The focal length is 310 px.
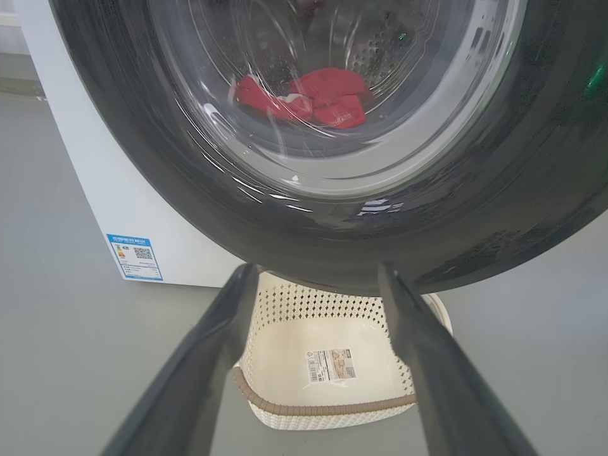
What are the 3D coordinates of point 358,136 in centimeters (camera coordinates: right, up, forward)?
(7.4, 12.4, 42.5)

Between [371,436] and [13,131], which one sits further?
[13,131]

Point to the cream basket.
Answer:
[323, 405]

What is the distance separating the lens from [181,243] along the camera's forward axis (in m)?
0.514

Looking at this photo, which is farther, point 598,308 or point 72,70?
point 598,308

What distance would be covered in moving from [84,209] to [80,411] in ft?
1.533

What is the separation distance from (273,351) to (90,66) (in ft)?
1.511

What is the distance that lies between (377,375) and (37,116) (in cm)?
128.2

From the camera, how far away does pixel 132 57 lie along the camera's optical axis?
318 mm

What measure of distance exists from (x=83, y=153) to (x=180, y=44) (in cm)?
19.6

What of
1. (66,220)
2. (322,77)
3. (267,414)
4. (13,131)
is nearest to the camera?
(267,414)

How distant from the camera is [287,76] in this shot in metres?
0.431

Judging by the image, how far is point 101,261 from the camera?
2.091ft

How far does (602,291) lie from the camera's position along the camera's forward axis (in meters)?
0.733

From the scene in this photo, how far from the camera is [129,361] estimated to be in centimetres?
49.8

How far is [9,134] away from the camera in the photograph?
37.06 inches

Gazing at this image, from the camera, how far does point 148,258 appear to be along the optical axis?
0.540m

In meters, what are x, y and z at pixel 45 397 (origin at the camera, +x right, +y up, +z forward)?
(-0.382, -0.250, 0.446)
